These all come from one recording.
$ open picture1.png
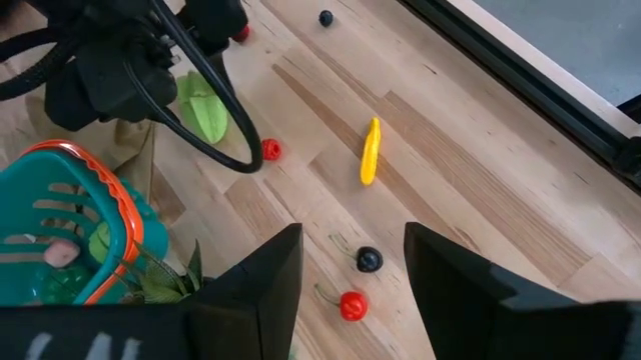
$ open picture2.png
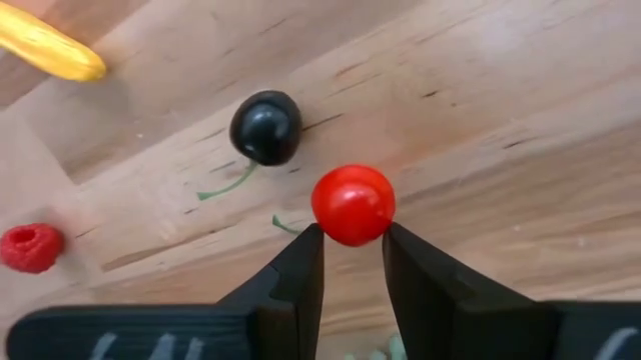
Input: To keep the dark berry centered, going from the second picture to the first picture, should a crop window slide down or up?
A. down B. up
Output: A. down
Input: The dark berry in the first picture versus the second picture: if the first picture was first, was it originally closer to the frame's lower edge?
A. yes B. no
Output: A. yes
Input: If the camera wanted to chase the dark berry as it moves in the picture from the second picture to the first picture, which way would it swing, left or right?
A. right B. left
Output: A. right
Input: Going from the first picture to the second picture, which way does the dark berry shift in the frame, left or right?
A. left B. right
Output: A. left
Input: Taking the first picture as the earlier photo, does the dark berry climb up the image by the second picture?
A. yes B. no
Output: A. yes
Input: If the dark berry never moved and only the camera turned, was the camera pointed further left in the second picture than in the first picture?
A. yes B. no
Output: B. no
